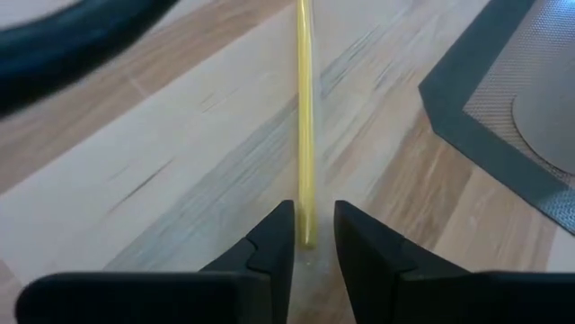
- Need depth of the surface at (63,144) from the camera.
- 4.2 in.
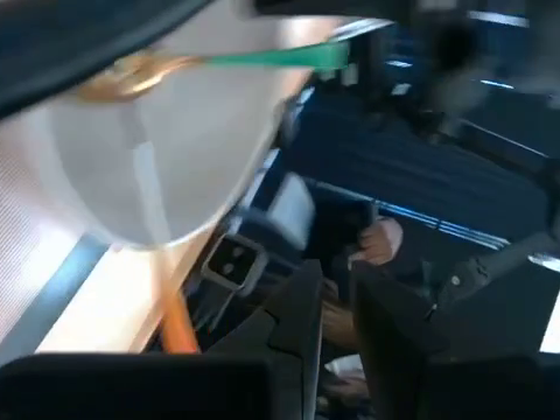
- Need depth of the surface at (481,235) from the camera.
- 67.6 in.
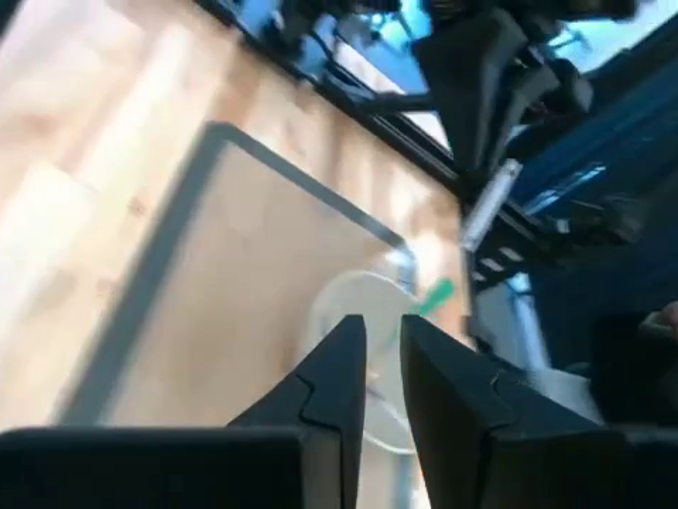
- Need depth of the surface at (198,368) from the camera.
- 13.4 in.
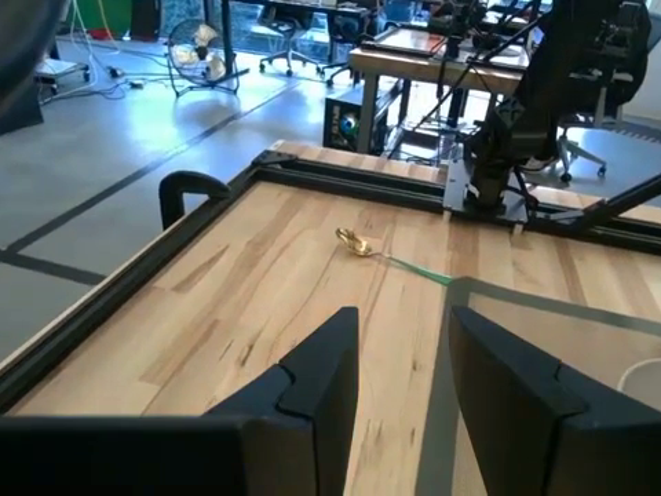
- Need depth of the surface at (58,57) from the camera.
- 180.0 in.
